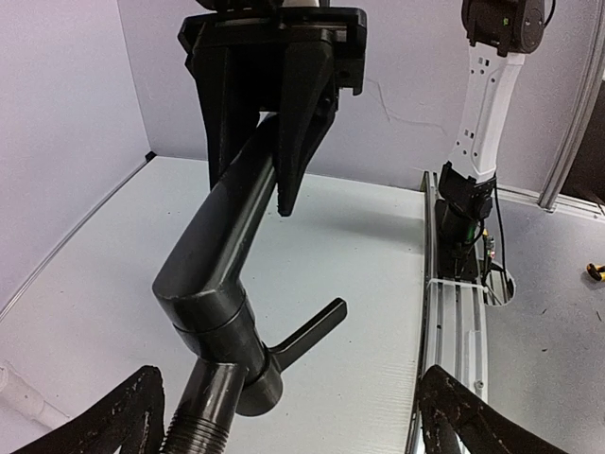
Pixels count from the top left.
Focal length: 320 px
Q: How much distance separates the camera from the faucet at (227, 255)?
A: ~98 millimeters
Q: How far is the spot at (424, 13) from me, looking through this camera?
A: ~462 millimeters
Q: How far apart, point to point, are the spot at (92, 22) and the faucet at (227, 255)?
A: ~789 millimeters
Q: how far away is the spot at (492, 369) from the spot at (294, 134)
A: ~411 millimeters
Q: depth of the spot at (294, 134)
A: ~139 millimeters
